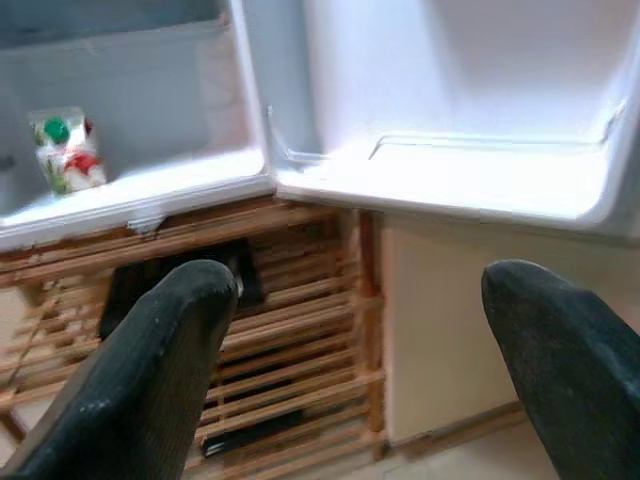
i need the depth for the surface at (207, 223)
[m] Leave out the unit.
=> 0.536
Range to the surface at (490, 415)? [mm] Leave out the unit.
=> 955
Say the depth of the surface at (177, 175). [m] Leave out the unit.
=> 0.598
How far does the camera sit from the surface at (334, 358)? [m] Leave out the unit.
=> 0.832
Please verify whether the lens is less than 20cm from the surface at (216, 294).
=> Yes.
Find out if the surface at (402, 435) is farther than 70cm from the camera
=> Yes.
